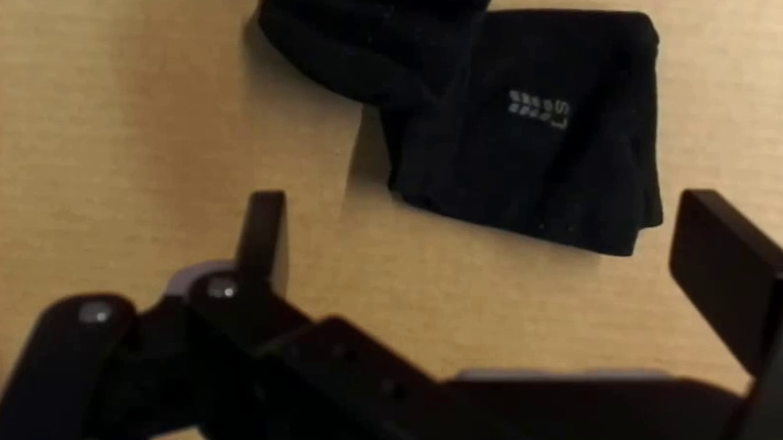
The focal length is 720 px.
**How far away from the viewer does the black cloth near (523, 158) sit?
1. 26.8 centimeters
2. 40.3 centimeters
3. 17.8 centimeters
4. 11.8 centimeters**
1

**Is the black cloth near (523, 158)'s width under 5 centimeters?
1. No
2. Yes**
1

